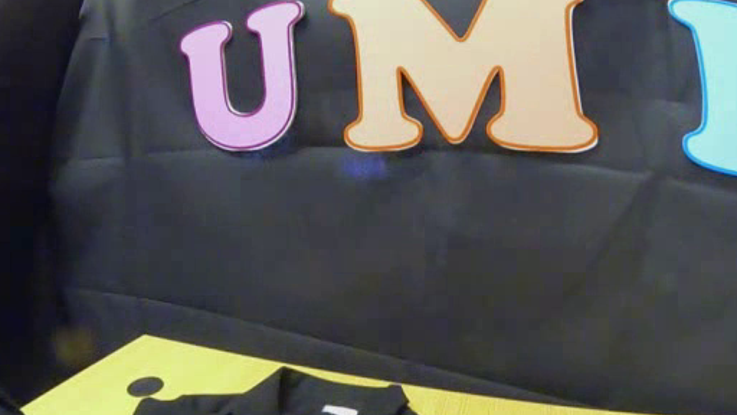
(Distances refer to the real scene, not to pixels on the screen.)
Euclidean the spot at pixel 393,176–the spot at pixel 278,147: 0.20m
the spot at pixel 652,333 depth from viewpoint: 0.53m
depth at the spot at pixel 278,147: 0.76m
sensor-to-spot at pixel 393,176 distance: 0.69m
closer: the spot at pixel 284,239 or the spot at pixel 543,307: the spot at pixel 543,307
closest to lens, the spot at pixel 477,150 or the spot at pixel 659,144: the spot at pixel 659,144
